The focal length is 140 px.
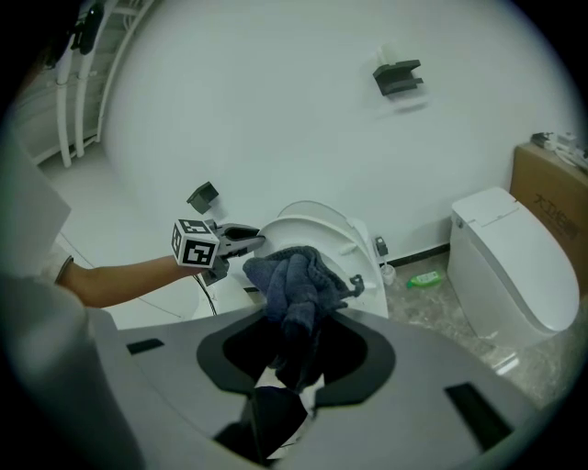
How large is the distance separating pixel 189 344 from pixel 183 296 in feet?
6.048

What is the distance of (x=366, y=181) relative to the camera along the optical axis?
588 mm

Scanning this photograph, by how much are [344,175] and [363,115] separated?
0.274 metres

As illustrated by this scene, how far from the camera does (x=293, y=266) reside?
10.3cm

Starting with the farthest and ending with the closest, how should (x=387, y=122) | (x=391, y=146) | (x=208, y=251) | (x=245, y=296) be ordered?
(x=245, y=296), (x=391, y=146), (x=387, y=122), (x=208, y=251)

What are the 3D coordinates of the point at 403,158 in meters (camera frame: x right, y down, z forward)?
(0.476, -0.349, 0.477)

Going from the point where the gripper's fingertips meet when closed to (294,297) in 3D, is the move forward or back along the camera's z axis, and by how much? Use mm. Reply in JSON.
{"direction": "back", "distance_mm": 19}

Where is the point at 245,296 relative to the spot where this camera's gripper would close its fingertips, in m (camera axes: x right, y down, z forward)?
(-0.438, 0.467, 1.015)

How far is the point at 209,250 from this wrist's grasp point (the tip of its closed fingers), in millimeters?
193

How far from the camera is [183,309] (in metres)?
1.199

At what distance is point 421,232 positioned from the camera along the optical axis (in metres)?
0.681

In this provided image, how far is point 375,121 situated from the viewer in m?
0.419

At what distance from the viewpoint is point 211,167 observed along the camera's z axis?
0.670 metres

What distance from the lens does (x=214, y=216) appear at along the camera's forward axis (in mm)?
896

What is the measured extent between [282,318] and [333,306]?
0.037m

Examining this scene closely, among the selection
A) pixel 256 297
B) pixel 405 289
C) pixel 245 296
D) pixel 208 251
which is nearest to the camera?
pixel 208 251

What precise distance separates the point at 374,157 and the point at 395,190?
0.199m

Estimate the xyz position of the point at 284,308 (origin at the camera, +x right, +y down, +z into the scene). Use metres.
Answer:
(-0.008, 0.047, 0.084)

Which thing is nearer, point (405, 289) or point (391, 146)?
point (391, 146)

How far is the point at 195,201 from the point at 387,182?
1.049 m

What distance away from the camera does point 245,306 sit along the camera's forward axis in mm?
1066

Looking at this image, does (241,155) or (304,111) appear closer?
(304,111)

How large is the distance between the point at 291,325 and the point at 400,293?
1.003 metres

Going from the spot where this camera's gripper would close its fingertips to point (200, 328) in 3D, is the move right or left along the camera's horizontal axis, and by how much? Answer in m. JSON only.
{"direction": "left", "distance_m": 0.043}

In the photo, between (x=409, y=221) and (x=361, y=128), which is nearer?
(x=361, y=128)

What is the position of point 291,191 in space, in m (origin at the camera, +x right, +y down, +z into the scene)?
(-0.025, -0.234, 0.692)

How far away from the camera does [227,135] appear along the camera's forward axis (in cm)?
55.2
